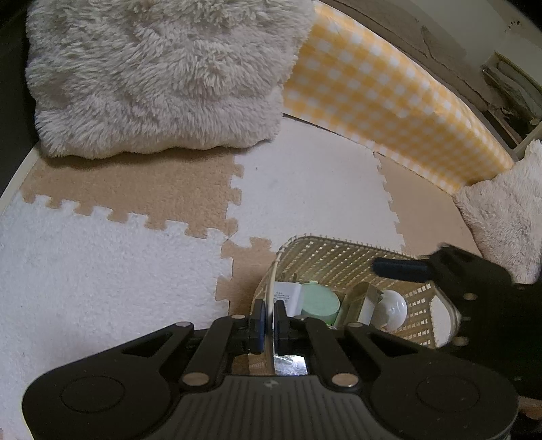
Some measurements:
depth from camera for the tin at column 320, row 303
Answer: Around 24.0 cm.
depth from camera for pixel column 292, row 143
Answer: Around 40.8 cm.
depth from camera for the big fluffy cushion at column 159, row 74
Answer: Around 19.1 cm.
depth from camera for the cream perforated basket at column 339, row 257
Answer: Around 22.5 cm.
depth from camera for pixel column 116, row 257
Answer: Around 22.5 cm.
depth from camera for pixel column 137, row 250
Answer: Around 23.7 cm.
